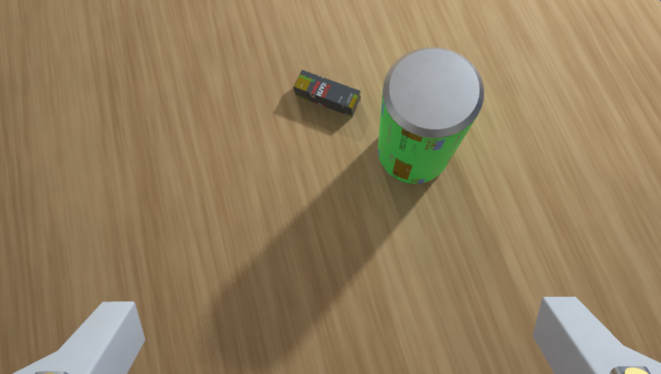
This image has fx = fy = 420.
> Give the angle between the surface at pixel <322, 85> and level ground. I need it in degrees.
~0°
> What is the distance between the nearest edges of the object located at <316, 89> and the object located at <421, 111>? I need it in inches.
~1.3 inches
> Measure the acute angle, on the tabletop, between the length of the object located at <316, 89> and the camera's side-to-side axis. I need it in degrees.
~24°
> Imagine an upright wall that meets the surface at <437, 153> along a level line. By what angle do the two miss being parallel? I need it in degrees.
~0°
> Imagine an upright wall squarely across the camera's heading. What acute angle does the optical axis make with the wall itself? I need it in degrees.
~15°
